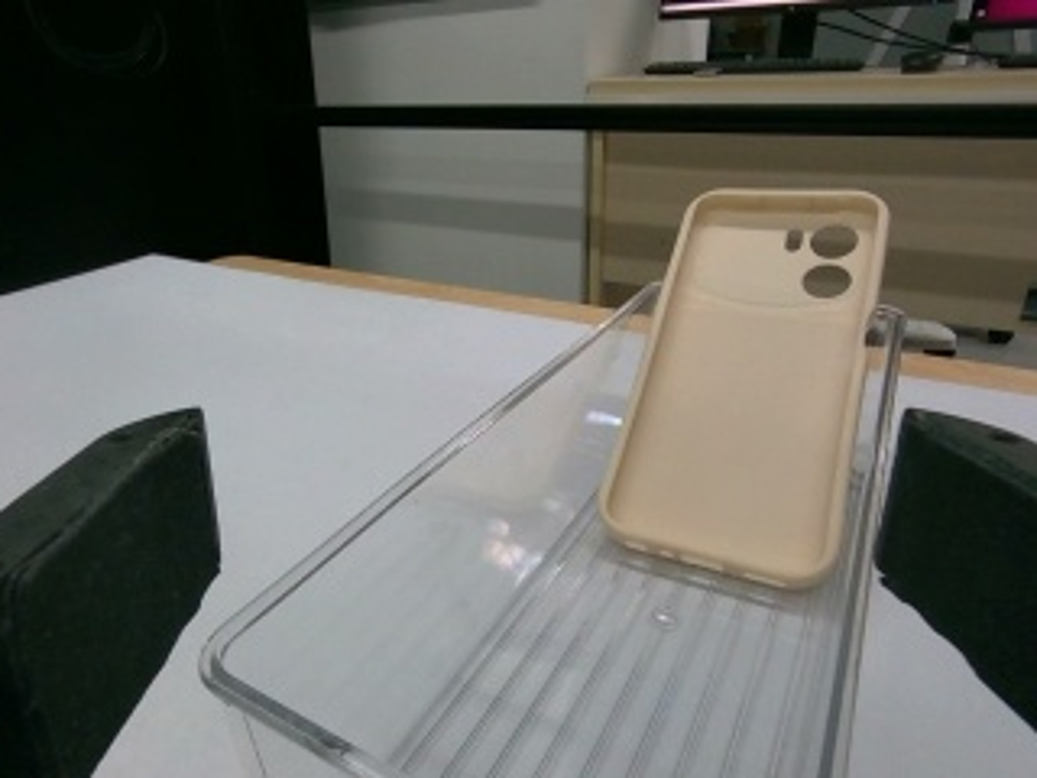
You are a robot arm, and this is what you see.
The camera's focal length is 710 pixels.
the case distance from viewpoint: 0.267m
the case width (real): 0.078m
